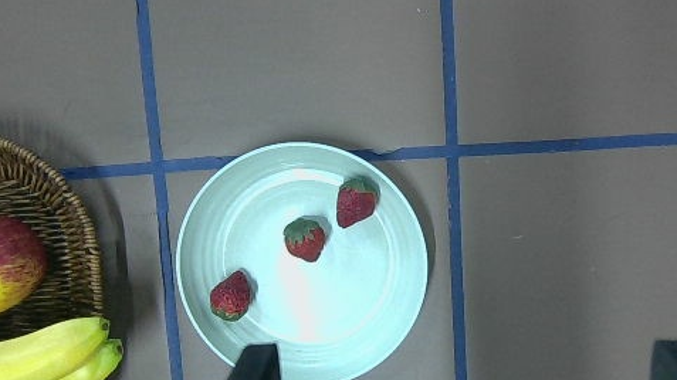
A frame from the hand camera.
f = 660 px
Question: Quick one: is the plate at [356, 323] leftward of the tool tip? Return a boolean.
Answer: True

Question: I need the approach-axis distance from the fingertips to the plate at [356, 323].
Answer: 36.3 centimetres.

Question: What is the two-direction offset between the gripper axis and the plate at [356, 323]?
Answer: 6.9 centimetres to the left, then 14.2 centimetres down.

